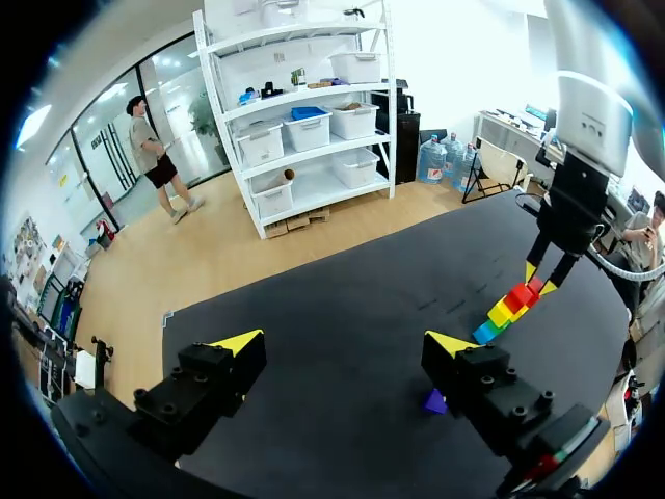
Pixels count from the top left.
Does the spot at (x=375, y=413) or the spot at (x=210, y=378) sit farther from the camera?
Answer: spot at (x=375, y=413)
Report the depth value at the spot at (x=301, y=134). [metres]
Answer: 1.20
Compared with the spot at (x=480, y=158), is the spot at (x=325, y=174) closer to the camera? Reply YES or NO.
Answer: NO
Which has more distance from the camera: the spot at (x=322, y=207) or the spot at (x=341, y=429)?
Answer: spot at (x=322, y=207)
